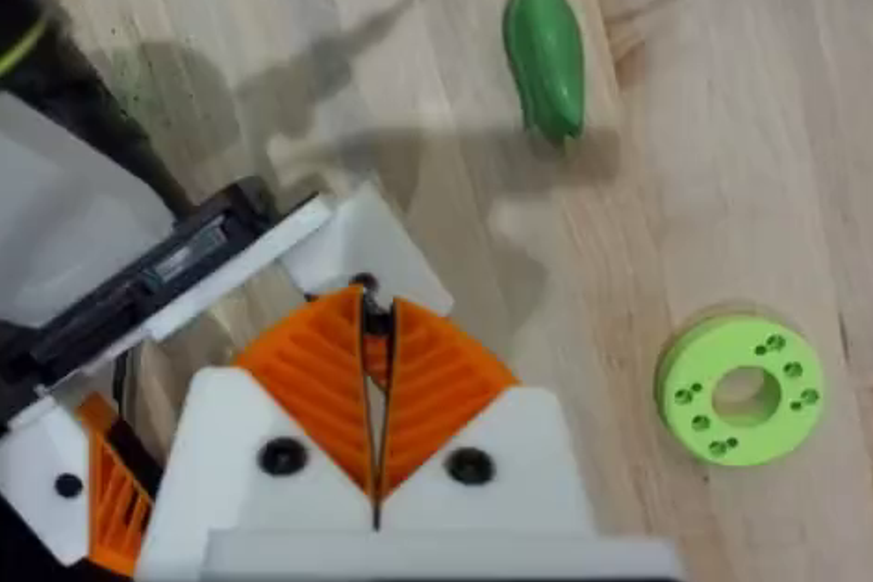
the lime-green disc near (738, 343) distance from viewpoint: 38 centimeters
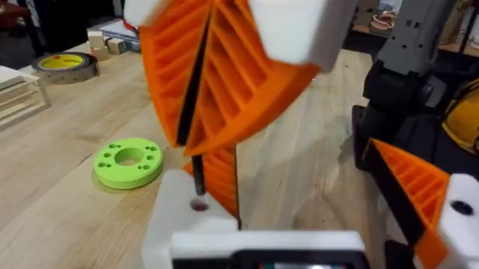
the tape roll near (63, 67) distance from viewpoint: 58 centimeters
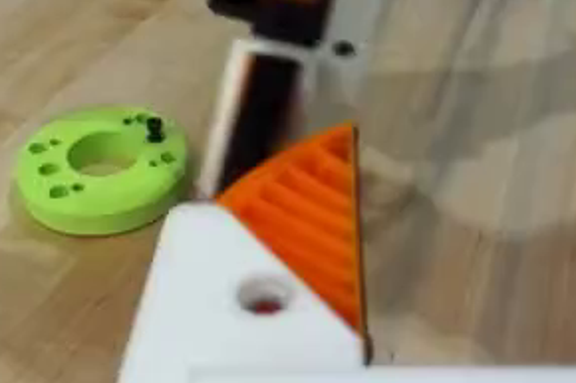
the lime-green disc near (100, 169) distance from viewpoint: 40 centimeters
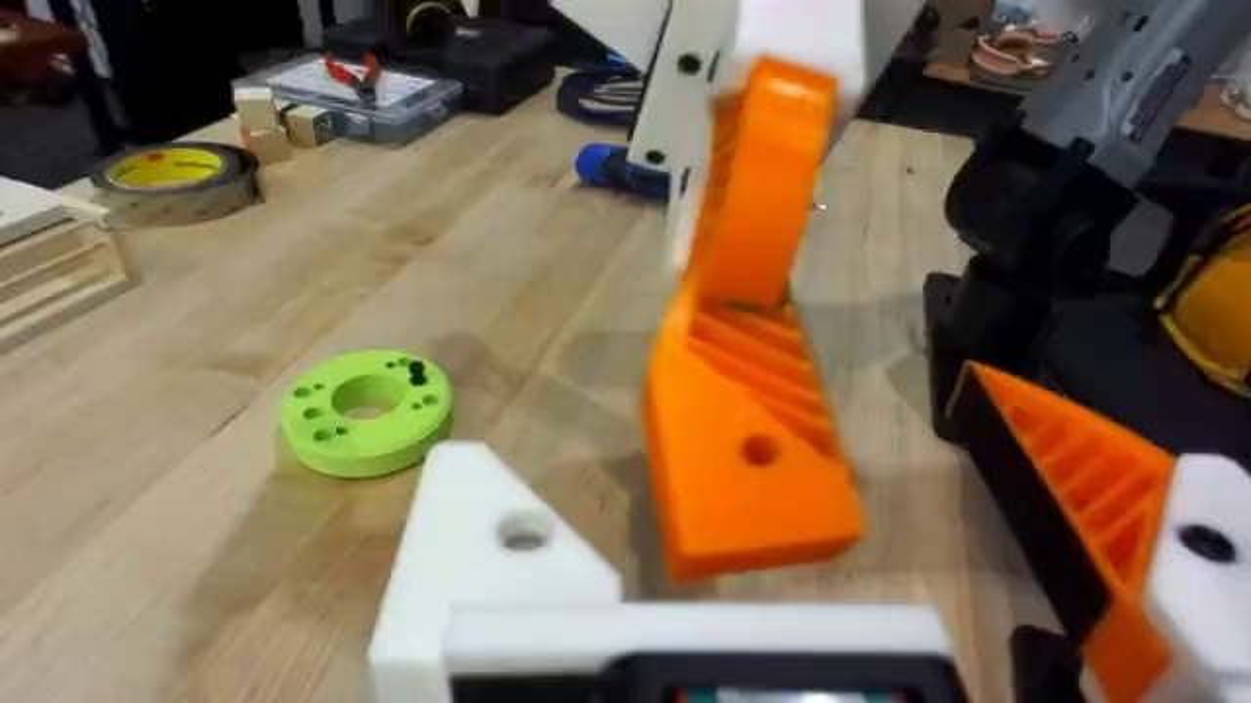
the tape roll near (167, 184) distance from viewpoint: 58 centimeters
